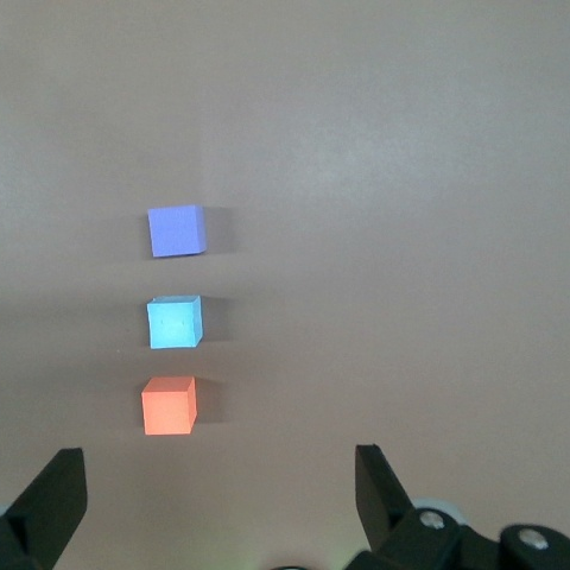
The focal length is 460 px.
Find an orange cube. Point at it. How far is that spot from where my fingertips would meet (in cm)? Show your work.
Where the fingertips would meet: pixel (220, 454), depth ≈ 16.4 cm
Orange cube: pixel (170, 412), depth ≈ 61.9 cm
Ahead = object depth - fingertip depth = 61.9 - 16.4 = 45.5 cm
Right of the fingertips ≈ -9.8 cm
Down from the fingertips ≈ 11.0 cm
Total distance = sqrt(ahead^2 + right^2 + down^2) = sqrt(45.5^2 + (-9.8)^2 + 11.0^2) = 47.8 cm
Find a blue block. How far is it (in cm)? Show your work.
Position in the image: (175, 321)
Edge pixels: (150, 323), (201, 321)
Apparent size = sqrt((201 - 150)^2 + (323 - 321)^2) = 51 px
Physical size ≈ 6.7 cm
Depth = focal length * physical size / apparent size = 460 * 6.7 / 51 = 60.4 cm
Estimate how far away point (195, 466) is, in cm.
69.2
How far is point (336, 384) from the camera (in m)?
0.659
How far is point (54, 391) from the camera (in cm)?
68.6
